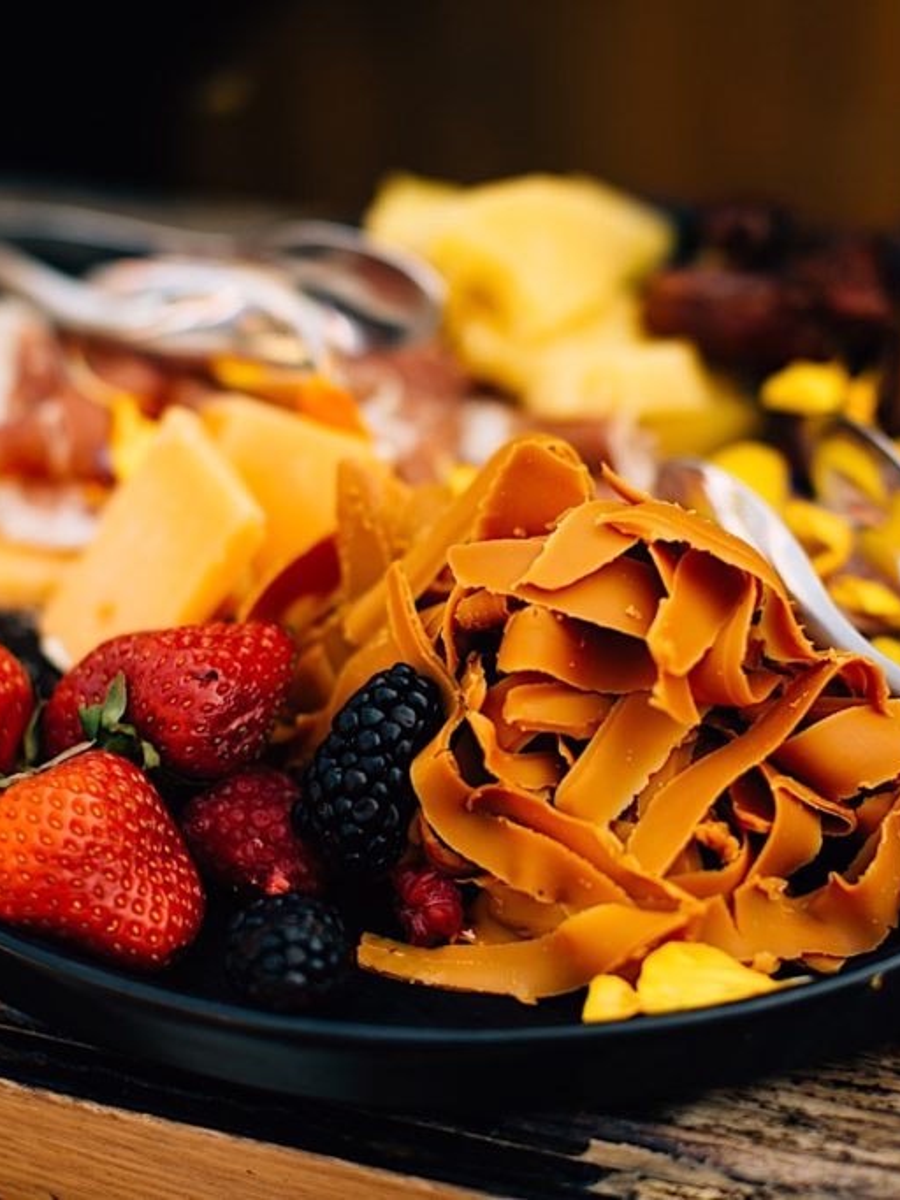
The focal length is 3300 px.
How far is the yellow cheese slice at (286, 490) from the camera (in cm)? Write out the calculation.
Edges: (213, 397), (271, 578)
Physical size ≈ 3.3 cm
Apparent size = √((271 − 213)² + (578 − 397)²) = 190 px
Depth = focal length × physical size ÷ apparent size = 3300 × 3.3 ÷ 190 = 57.3 cm
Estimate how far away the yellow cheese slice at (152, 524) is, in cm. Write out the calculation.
Edges: (202, 425), (54, 665)
Physical size ≈ 4.8 cm
Apparent size = √((202 − 54)² + (665 − 425)²) = 282 px
Depth = focal length × physical size ÷ apparent size = 3300 × 4.8 ÷ 282 = 56.2 cm
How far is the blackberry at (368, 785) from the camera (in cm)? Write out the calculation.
Edges: (403, 662), (339, 878)
Physical size ≈ 3.5 cm
Apparent size = √((403 − 339)² + (878 − 662)²) = 225 px
Depth = focal length × physical size ÷ apparent size = 3300 × 3.5 ÷ 225 = 51.3 cm
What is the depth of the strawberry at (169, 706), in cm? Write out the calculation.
Edges: (44, 706), (285, 706)
Physical size ≈ 3.8 cm
Apparent size = 285 − 44 = 241 px
Depth = focal length × physical size ÷ apparent size = 3300 × 3.8 ÷ 241 = 52.0 cm
